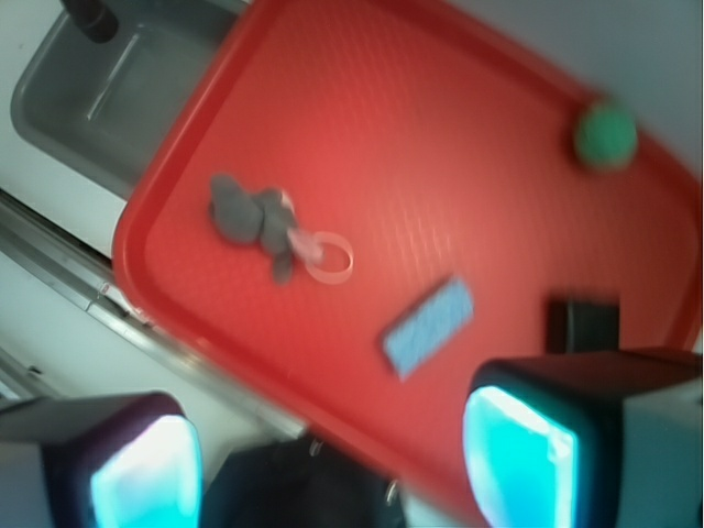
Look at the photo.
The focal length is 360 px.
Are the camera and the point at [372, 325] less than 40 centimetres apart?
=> Yes.
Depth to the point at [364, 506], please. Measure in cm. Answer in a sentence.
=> The point at [364, 506] sits about 22.8 centimetres away.
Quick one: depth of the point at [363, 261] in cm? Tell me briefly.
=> Maybe 25.8 centimetres.
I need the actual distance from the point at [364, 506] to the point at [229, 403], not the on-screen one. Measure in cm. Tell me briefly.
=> Straight line: 11.5 centimetres.
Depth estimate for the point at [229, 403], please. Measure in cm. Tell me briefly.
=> Approximately 25.9 centimetres.
